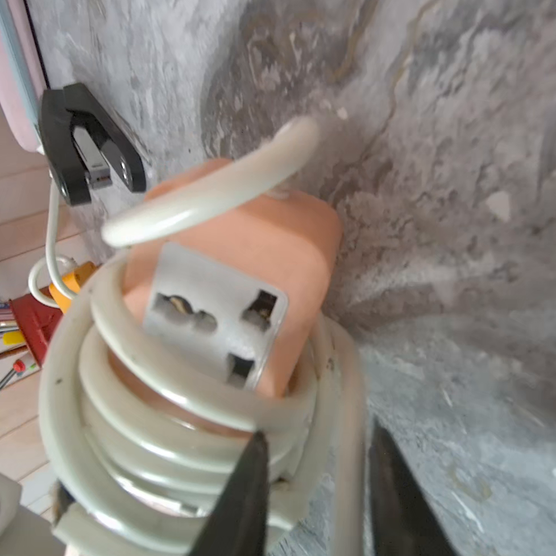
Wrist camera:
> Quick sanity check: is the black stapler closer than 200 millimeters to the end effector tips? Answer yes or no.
no
